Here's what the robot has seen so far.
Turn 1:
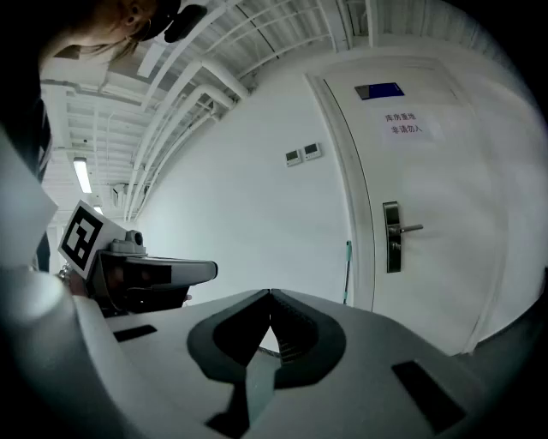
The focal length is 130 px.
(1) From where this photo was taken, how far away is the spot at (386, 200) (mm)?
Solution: About 503 mm
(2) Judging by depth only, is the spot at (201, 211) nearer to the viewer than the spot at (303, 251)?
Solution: No
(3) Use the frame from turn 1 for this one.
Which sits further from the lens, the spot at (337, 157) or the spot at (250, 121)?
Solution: The spot at (250, 121)
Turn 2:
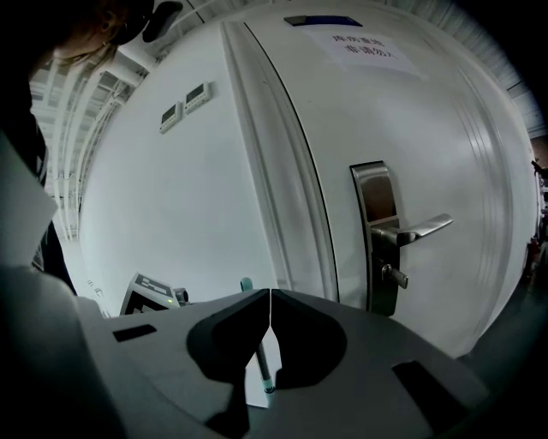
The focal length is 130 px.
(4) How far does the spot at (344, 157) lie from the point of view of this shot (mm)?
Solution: About 201 mm
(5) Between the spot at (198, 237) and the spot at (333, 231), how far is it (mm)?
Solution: About 290 mm
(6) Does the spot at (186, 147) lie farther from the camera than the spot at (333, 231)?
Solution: Yes
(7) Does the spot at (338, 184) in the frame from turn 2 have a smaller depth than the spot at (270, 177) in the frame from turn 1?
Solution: Yes
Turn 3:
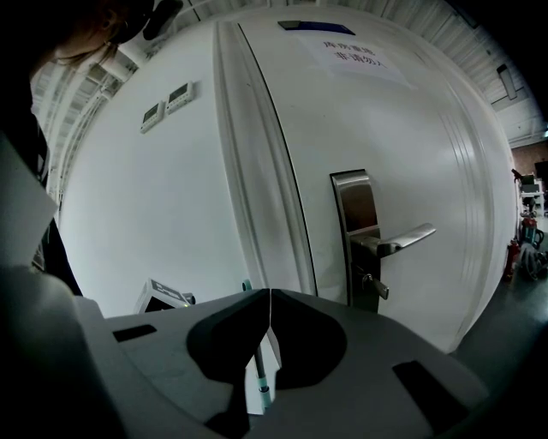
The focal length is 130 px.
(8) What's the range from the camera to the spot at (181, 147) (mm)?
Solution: About 234 mm
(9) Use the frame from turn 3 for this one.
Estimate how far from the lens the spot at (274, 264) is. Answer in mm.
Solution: About 211 mm
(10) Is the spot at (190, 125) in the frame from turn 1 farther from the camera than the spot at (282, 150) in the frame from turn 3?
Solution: Yes
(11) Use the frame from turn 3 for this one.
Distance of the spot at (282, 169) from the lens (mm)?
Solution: About 215 mm
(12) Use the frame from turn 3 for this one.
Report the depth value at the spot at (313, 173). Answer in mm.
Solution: About 211 mm
